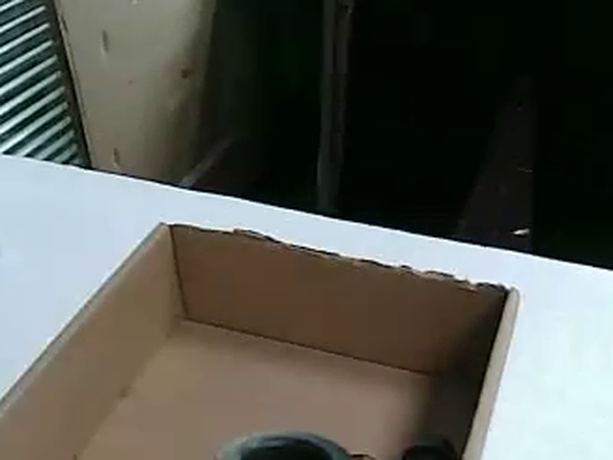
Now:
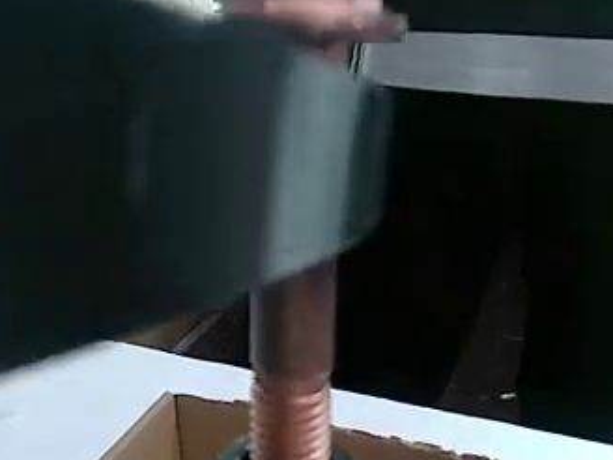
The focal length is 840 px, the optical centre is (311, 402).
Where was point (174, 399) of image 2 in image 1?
[170, 230]
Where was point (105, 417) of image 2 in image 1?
[99, 253]
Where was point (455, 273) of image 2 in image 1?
[469, 96]
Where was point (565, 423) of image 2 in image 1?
[581, 257]
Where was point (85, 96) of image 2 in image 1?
moved
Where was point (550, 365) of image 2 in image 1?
[568, 195]
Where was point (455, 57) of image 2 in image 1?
out of view
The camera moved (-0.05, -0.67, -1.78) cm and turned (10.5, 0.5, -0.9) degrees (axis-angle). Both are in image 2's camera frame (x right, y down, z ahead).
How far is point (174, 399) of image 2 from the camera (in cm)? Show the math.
Same point in image 1: (170, 230)
Lens distortion: small
Without the rotation = (170, 230) rotated by (-10.5, -0.5, 0.9) degrees = (167, 384)
Disparity in y = 384 - 399 = -15 px
Pixels from centre = 384 - 402 = -18 px
Depth = (focal length × move down - pixels from centre × move ahead) / disparity = (840 × (-0.67) - (-18) × (-1.78)) / (-15) = (-562.8 - 32.04) / (-15) = -594.84 / (-15) = 39.7 cm
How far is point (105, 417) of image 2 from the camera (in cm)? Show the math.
Same point in image 1: (99, 253)
Lens distortion: small
Without the rotation = (99, 253) rotated by (-10.5, -0.5, 0.9) degrees = (96, 405)
Disparity in y = 405 - 417 = -12 px
Pixels from centre = 405 - 402 = 3 px
Depth = (focal length × move down - pixels from centre × move ahead) / disparity = (840 × (-0.67) - 3 × (-1.78)) / (-12) = (-562.8 - (-5.34)) / (-12) = -557.46 / (-12) = 46.5 cm
